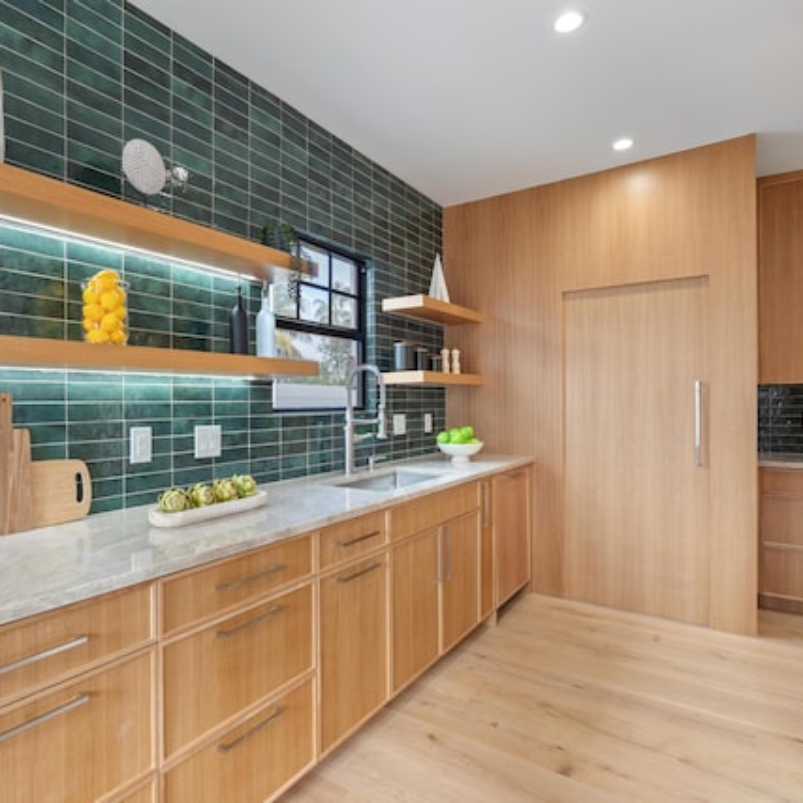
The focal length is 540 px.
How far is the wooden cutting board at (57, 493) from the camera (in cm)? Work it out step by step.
Opposite edges: (60, 459), (60, 524)
Physical span ~ 19.1 cm
Span in the image = 524 - 459 = 65 px
Distance from the camera = focal length * physical span / span in the image = 540 * 19.1 / 65 = 158.7 cm
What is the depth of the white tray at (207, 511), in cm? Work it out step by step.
Opposite edges: (148, 520), (266, 501)
Physical span ~ 36.5 cm
Span in the image = sqrt((266 - 148)**2 + (520 - 501)**2) = 120 px
Distance from the camera = focal length * physical span / span in the image = 540 * 36.5 / 120 = 164.2 cm
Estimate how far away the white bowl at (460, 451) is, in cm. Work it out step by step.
Opposite edges: (438, 448), (484, 444)
Physical span ~ 27.1 cm
Span in the image = sqrt((484 - 438)**2 + (448 - 444)**2) = 46 px
Distance from the camera = focal length * physical span / span in the image = 540 * 27.1 / 46 = 318.1 cm
